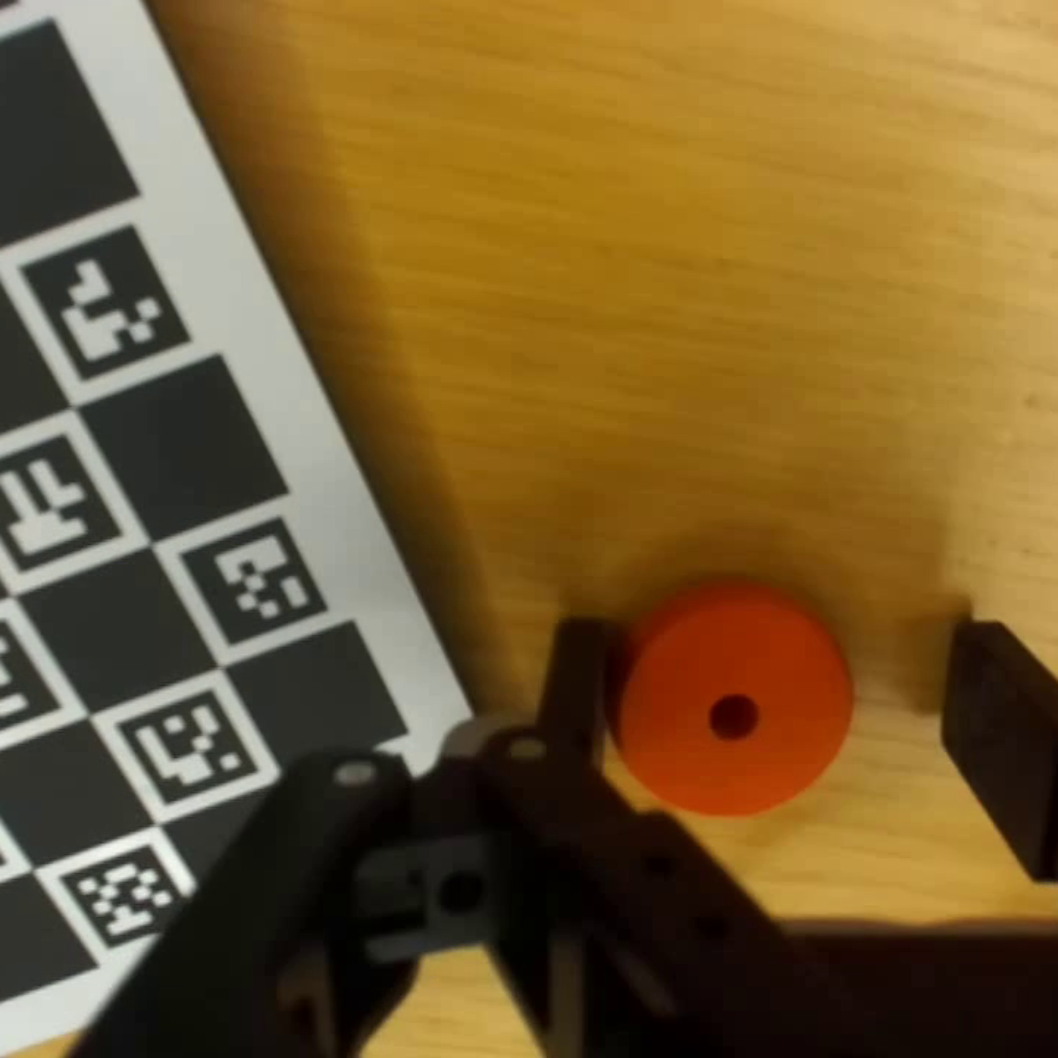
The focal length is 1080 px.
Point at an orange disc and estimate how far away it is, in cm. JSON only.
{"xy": [735, 692], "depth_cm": 16.1}
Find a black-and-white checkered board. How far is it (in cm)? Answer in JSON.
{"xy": [30, 600], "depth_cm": 14.6}
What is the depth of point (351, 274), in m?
0.147
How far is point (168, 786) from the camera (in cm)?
15.8
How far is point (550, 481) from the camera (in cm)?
15.8
